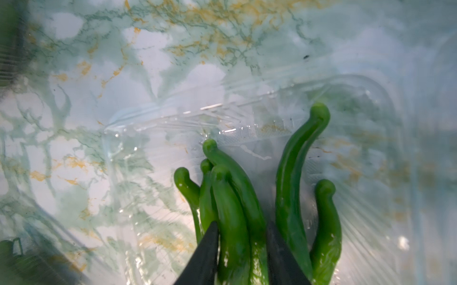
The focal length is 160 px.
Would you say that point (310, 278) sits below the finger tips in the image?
yes
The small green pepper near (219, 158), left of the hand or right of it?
left
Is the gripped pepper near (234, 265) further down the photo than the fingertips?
yes
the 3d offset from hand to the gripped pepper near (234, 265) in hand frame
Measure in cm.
0.2 to the left, then 0.0 down, then 1.8 back
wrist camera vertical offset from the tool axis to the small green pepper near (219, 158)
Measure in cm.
2.5 up
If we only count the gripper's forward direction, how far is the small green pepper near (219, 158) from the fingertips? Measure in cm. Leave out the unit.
3.4
